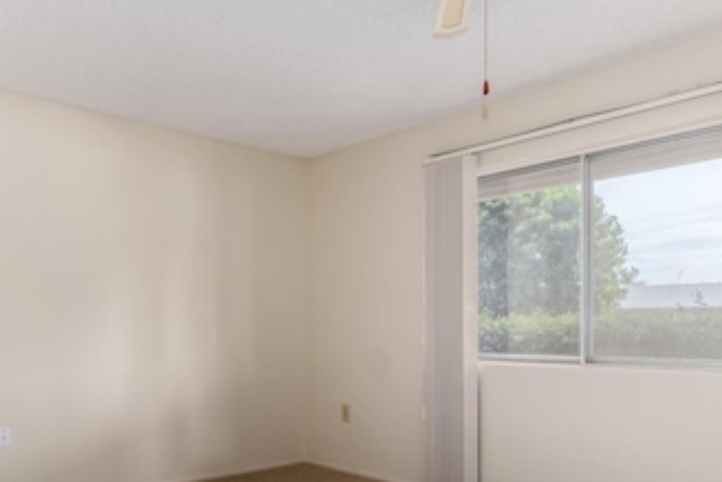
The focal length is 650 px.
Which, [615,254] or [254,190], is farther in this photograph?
[254,190]

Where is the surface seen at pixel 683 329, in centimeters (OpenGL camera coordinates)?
(152, -42, -307)

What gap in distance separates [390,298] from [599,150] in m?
1.59

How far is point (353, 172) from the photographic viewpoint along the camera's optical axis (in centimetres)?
476

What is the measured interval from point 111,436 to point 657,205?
10.8 feet

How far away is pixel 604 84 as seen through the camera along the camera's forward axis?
11.2ft

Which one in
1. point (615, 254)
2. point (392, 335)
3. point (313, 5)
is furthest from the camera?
point (392, 335)

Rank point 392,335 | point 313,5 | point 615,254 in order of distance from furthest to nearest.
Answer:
point 392,335 > point 615,254 > point 313,5

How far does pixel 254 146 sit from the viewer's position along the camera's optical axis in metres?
4.79

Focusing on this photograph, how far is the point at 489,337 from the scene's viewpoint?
153 inches

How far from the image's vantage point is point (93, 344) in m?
3.83

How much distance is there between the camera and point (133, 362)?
13.1ft

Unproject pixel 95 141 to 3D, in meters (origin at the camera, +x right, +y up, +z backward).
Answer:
(-1.59, 0.57, -4.01)

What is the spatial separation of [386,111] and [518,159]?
0.85 metres

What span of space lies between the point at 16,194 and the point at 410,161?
7.67 feet

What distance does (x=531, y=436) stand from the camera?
136 inches

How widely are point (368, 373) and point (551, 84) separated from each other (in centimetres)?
214

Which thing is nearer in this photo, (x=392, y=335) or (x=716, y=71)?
(x=716, y=71)

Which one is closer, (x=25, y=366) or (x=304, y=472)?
(x=25, y=366)

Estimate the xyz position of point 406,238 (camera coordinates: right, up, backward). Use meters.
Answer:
(0.29, 0.00, -4.29)

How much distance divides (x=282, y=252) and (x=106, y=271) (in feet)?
4.46

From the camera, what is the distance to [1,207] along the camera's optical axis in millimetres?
3584

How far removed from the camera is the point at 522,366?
11.7 ft
